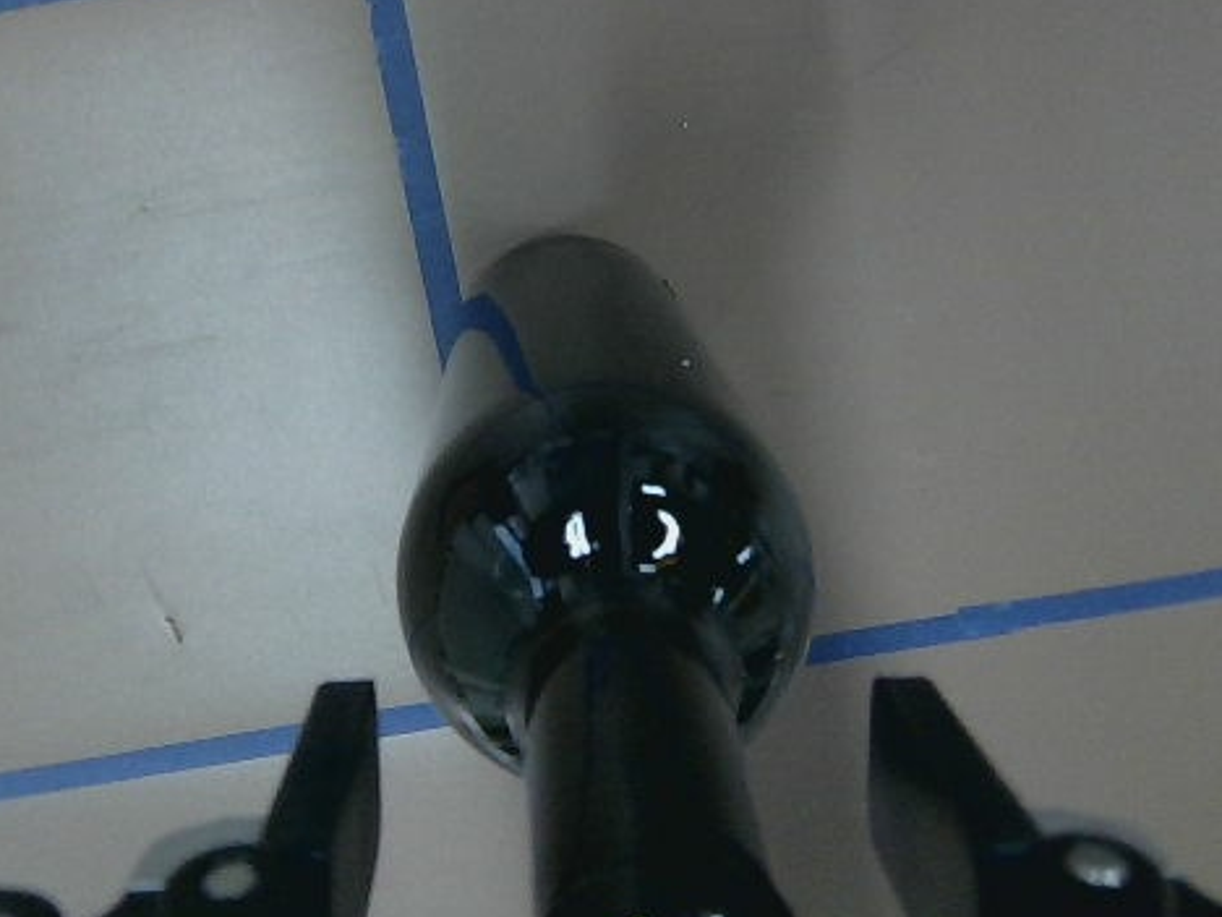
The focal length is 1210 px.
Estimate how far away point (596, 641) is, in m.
0.169
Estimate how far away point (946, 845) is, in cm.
12.8
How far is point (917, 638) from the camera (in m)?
0.379
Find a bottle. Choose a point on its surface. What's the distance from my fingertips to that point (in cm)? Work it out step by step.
Where the fingertips would meet: pixel (620, 738), depth ~ 16.0 cm
Bottle: pixel (604, 560), depth ~ 18.2 cm
Ahead = object depth - fingertip depth = 18.2 - 16.0 = 2.2 cm
Right of the fingertips ~ -0.1 cm
Down from the fingertips ~ -1.9 cm
Straight-line distance = sqrt(ahead**2 + right**2 + down**2) = sqrt(2.2**2 + (-0.1)**2 + (-1.9)**2) = 2.9 cm
